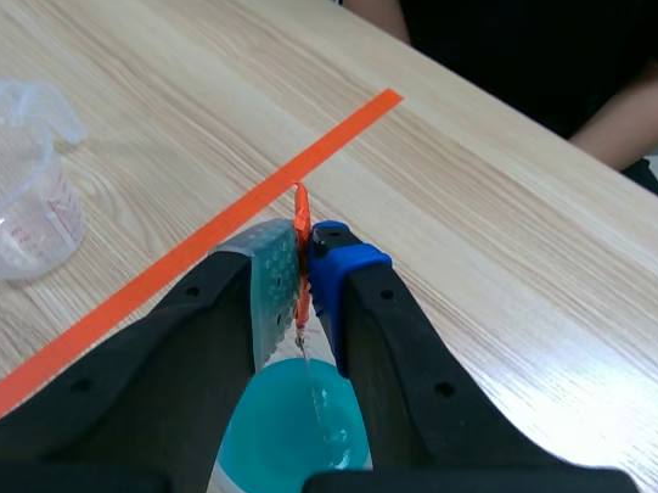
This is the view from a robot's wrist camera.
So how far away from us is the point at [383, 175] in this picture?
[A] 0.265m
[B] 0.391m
B
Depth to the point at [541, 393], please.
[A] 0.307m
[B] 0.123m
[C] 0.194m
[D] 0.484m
A
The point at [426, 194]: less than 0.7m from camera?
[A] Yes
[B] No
A
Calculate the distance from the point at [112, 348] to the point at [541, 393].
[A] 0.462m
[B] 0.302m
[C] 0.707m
B
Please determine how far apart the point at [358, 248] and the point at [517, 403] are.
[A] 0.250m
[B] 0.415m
A
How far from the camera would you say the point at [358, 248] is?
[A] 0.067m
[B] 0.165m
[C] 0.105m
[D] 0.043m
C
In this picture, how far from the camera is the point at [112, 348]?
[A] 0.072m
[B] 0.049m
A
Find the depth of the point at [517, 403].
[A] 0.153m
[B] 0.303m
B
